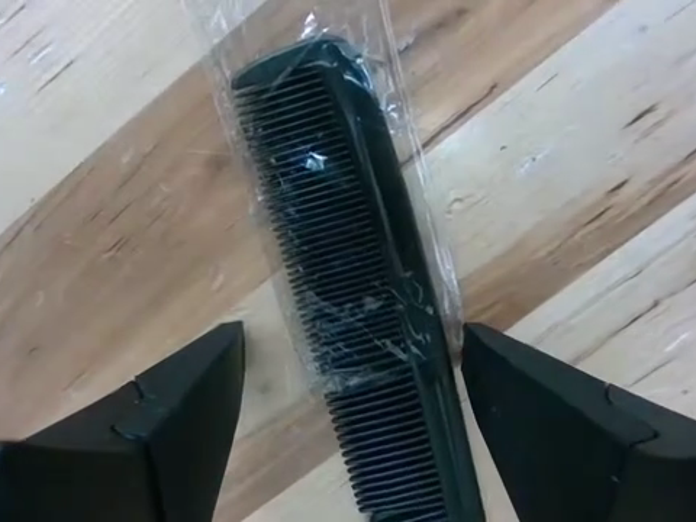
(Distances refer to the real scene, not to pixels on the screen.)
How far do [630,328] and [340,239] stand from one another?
0.069m

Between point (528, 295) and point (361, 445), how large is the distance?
5.0cm

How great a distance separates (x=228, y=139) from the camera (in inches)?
3.86

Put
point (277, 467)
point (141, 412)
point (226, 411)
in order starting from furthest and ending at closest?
point (277, 467) → point (226, 411) → point (141, 412)

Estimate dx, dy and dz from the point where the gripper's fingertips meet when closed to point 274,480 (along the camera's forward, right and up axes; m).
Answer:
(0.006, -0.019, -0.035)

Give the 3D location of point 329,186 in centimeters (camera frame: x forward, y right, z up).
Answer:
(9.7, -0.4, 1.5)

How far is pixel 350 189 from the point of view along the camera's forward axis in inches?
3.83

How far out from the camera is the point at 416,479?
105 mm

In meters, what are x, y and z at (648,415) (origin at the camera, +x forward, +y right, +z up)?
(0.066, 0.040, -0.021)

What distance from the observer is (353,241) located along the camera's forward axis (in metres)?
0.099

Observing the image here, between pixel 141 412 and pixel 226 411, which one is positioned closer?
pixel 141 412

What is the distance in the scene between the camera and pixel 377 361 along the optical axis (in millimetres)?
102

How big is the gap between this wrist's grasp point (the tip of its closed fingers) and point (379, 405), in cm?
1.5

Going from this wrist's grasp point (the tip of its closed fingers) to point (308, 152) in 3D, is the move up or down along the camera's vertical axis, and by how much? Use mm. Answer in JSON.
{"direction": "up", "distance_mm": 42}

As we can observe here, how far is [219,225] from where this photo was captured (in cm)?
10.2

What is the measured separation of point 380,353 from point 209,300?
0.040 m

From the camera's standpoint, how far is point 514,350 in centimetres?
8.9

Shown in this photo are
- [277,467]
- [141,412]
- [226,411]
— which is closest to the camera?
[141,412]

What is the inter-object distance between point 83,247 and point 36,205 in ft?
0.045

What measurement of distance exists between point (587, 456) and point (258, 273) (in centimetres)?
6.9

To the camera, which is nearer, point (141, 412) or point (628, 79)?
point (141, 412)

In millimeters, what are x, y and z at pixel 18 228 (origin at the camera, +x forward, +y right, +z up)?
(100, -75, 7)

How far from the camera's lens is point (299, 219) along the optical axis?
0.099 meters

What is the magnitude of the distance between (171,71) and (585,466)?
0.101m

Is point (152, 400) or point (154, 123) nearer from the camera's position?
point (152, 400)

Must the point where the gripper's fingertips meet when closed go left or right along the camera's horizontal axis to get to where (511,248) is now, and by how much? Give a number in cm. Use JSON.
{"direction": "right", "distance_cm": 3.5}

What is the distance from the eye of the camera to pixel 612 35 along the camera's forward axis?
0.324 ft
